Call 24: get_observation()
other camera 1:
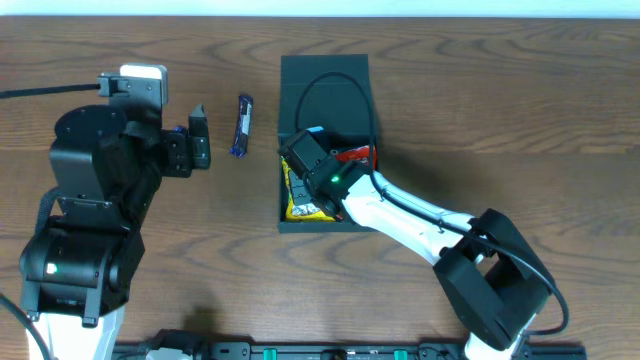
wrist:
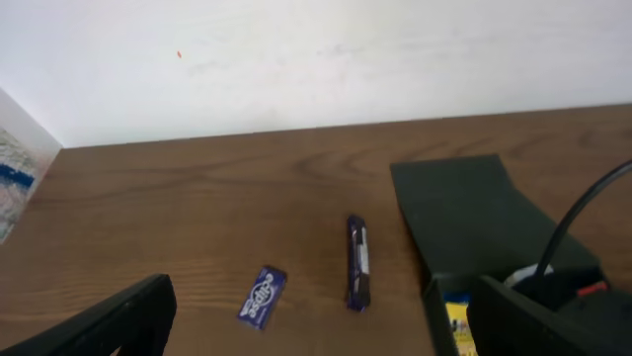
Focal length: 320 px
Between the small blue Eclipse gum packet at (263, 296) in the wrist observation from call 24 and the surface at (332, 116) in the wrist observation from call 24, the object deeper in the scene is the surface at (332, 116) in the wrist observation from call 24.
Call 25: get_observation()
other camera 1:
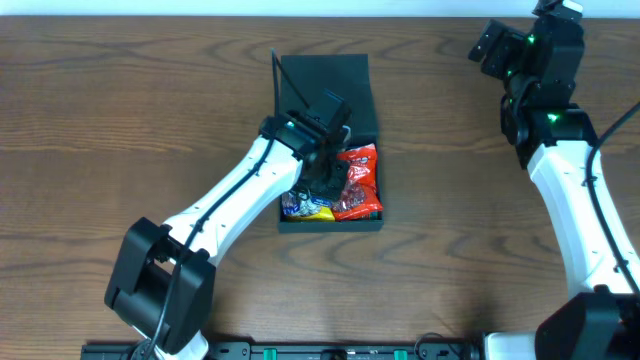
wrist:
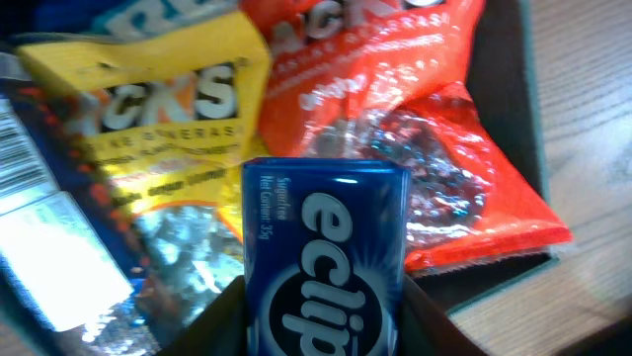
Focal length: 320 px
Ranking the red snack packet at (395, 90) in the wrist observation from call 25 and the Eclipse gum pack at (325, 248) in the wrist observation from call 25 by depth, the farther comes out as the red snack packet.
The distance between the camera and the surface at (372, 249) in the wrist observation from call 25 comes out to 7.0 centimetres.
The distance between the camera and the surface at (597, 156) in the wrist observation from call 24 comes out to 56.6 centimetres.
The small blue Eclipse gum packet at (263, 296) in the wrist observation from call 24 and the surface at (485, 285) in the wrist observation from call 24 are 39.8 centimetres apart.
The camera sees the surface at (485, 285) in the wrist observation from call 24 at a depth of 8.6 centimetres.
